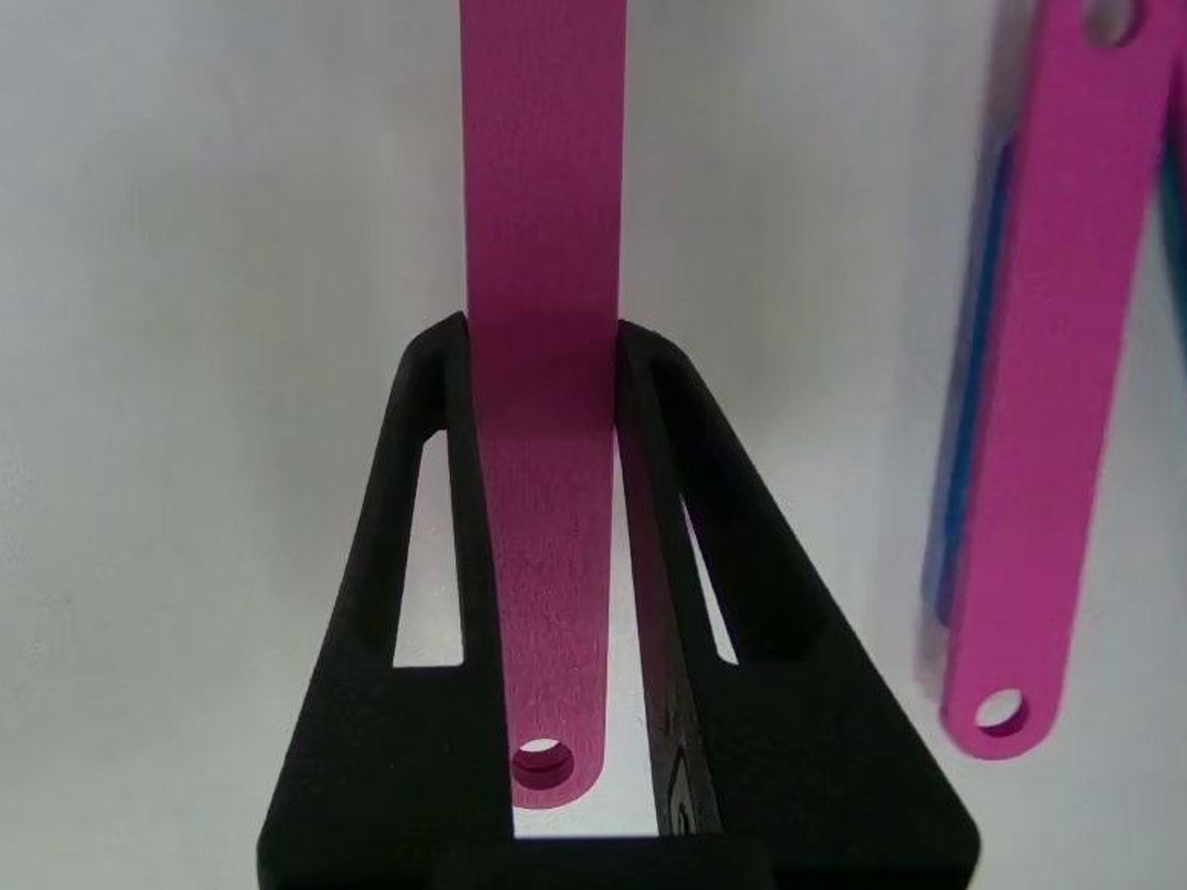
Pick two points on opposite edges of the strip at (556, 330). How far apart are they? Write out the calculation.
Physical span ≈ 1.8 cm
Edge pixels: (468, 330), (617, 330)
Span in the image = 617 − 468 = 149 px
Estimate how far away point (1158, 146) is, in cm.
14.1
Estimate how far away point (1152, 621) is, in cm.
17.6
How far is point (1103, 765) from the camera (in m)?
0.18
